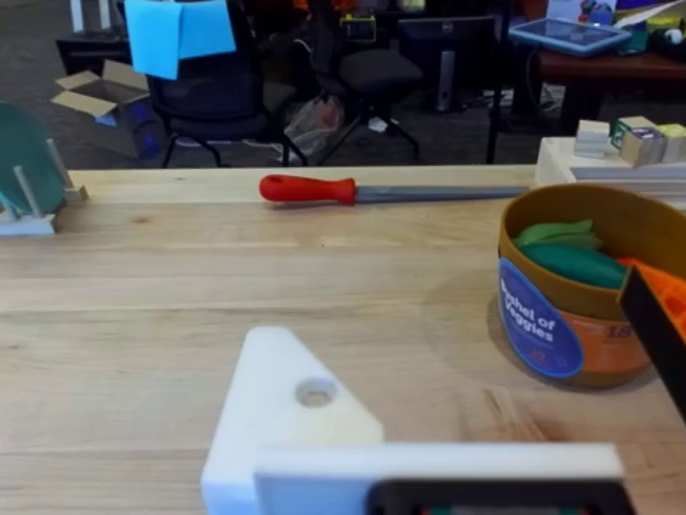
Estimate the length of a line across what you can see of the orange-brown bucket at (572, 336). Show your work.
Real size ≈ 15.5 cm
Edges: (606, 186), (606, 386)
Apparent size = 386 − 186 = 200 px
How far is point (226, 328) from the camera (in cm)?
42.7
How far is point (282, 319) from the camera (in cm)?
43.5
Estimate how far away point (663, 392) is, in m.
0.37
